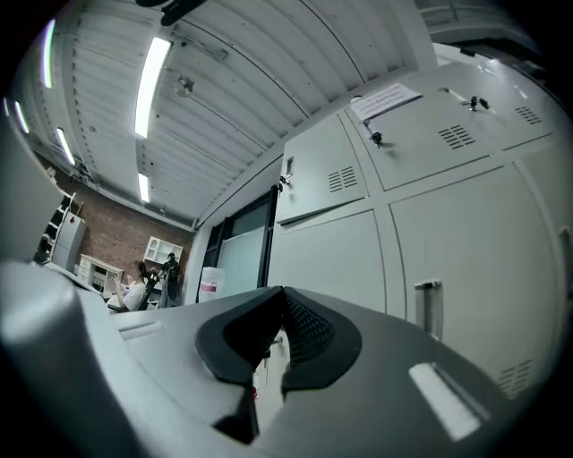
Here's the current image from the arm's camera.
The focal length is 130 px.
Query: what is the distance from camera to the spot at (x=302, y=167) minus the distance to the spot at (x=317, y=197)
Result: 9.1 centimetres
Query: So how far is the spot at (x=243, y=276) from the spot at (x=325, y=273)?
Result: 185.8 centimetres
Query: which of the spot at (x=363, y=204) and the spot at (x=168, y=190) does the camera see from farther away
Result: The spot at (x=168, y=190)
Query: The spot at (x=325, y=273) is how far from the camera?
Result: 26.2 centimetres
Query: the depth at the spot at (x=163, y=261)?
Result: 292.1 centimetres
